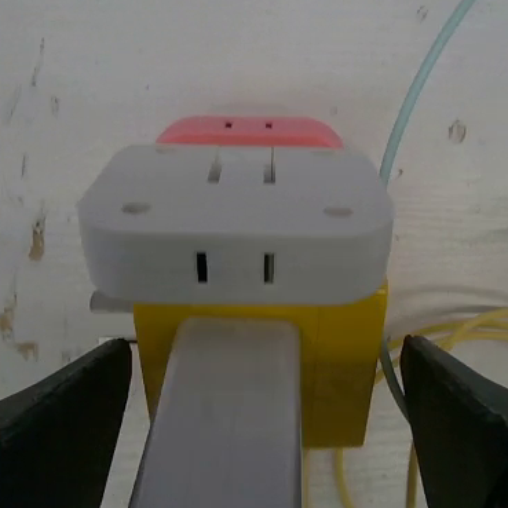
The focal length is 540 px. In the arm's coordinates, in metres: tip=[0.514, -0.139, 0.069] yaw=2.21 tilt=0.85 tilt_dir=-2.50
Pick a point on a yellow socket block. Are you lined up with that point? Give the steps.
Yellow socket block: at (340, 335)
Spot straight below the gripper: (267, 344)
Offset right in the picture ≈ 0.018 m
Offset up in the picture ≈ 0.006 m
Picture right, in the arm's axes = (cos(yaw), sin(yaw)) = (cos(2.21), sin(2.21)) = (-0.597, 0.803)
Picture up, in the arm's axes = (-sin(yaw), cos(yaw)) = (-0.803, -0.597)
Move = offset right × picture right + offset up × picture up = 0.018 × (-0.597, 0.803) + 0.006 × (-0.803, -0.597) = (-0.016, 0.011) m
Goal = tip + move = (0.514, -0.139) + (-0.016, 0.011) = (0.498, -0.128) m
Distance to move = √((-0.016)² + 0.011²) = 0.019 m
Lined up (within 0.02 m)? 0.019 < 0.02, so yes
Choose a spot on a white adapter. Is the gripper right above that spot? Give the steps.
White adapter: at (203, 225)
Spot straight below the gripper: (267, 344)
Offset right in the picture ≈ -0.010 m
Offset up in the picture ≈ 0.031 m
Picture right, in the arm's axes = (cos(yaw), sin(yaw)) = (cos(2.21), sin(2.21)) = (-0.597, 0.803)
Picture up, in the arm's axes = (-sin(yaw), cos(yaw)) = (-0.803, -0.597)
Move = offset right × picture right + offset up × picture up = -0.010 × (-0.597, 0.803) + 0.031 × (-0.803, -0.597) = (-0.019, -0.027) m
Goal = tip + move = (0.514, -0.139) + (-0.019, -0.027) = (0.495, -0.166) m
Distance to move = √((-0.019)² + (-0.027)²) = 0.033 m
Lined up (within 0.02 m)? 0.033 ≥ 0.02, so no
